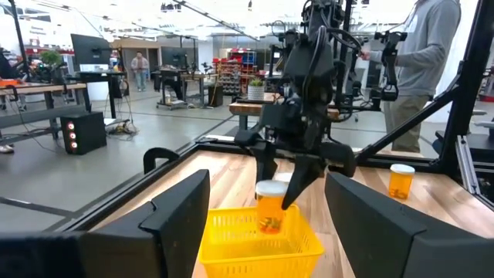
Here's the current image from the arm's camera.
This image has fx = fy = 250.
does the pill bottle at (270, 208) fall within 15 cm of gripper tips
No

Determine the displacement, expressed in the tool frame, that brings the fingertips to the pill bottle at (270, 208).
Right: 2.0 cm / down: 15.3 cm / forward: 20.3 cm

